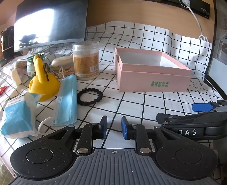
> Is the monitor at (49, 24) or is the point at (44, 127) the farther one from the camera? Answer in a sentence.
The monitor at (49, 24) lies farther out.
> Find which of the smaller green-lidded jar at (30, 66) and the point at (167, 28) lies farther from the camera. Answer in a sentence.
My answer is the point at (167, 28).
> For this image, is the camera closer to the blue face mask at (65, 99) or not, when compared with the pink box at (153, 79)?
Yes.
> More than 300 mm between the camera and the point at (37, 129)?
No.
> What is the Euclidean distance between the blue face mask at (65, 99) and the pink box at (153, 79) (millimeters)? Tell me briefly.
Best guess: 191 mm.
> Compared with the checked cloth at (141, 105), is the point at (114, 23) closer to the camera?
No.
